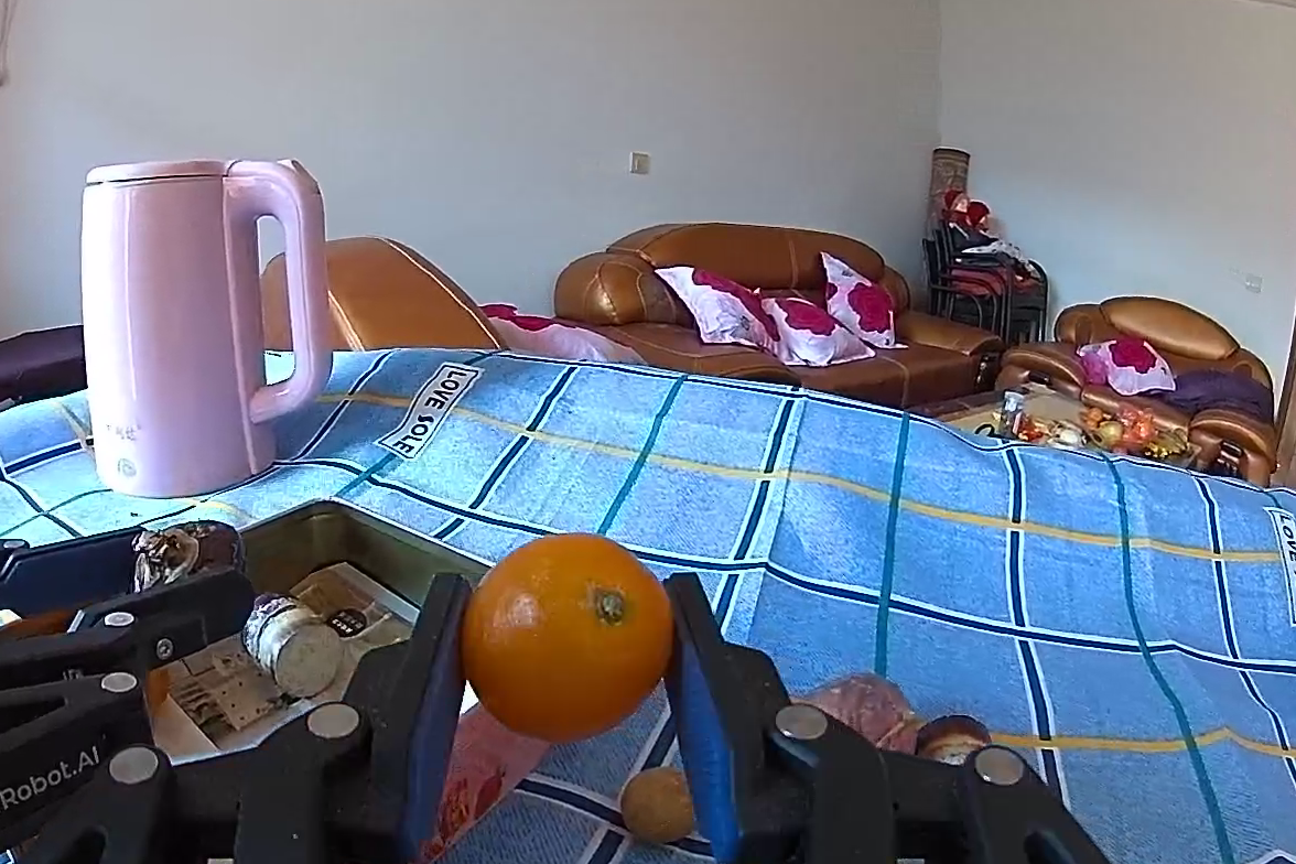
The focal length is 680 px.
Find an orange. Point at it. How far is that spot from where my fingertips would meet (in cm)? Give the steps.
Where the fingertips would meet: pixel (564, 602), depth ≈ 12.9 cm
Orange: pixel (565, 639), depth ≈ 9.5 cm
Ahead = object depth - fingertip depth = 9.5 - 12.9 = -3.4 cm
Right of the fingertips ≈ 0.0 cm
Down from the fingertips ≈ -0.4 cm
Total distance = √(ahead² + right² + down²) = √((-3.4)² + 0.0² + (-0.4)²) = 3.4 cm
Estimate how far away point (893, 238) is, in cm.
368.2
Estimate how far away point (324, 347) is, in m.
0.408
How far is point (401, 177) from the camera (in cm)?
225.9
